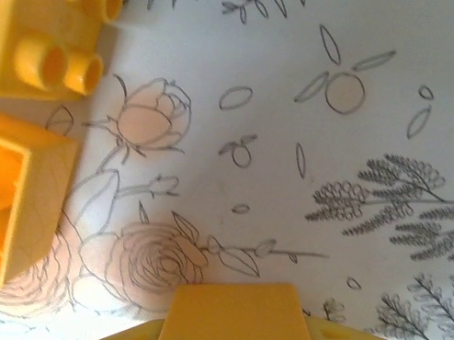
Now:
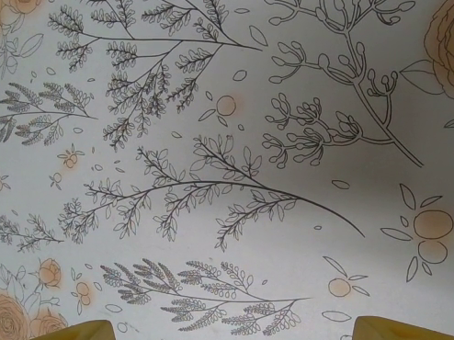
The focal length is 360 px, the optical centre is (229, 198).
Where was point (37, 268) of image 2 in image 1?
out of view
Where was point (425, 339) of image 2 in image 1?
on the gripper
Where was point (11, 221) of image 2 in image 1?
out of view
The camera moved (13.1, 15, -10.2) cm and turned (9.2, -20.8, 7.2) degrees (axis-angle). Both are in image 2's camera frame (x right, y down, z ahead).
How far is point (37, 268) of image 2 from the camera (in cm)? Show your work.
In image 1: out of view, so can't triangulate
Depth by eye ≈ 21.5 cm
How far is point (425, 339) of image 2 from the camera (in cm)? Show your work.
In image 1: it moves with the camera, so can't triangulate
Depth by eye ≈ 7.5 cm
